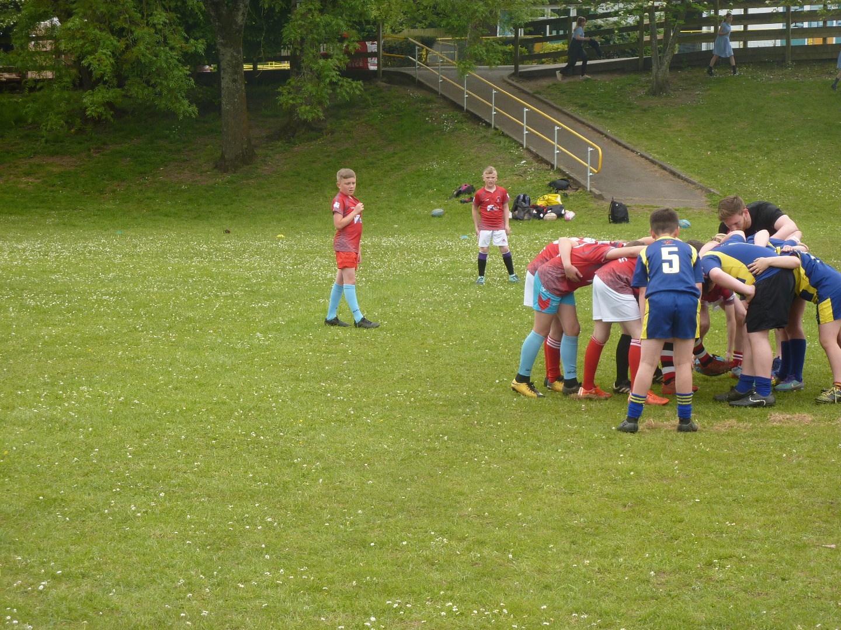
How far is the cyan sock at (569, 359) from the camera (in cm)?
1405.0
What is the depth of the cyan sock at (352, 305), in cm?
1980.0
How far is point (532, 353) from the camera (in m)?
13.880
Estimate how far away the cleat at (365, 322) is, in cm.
1980.0
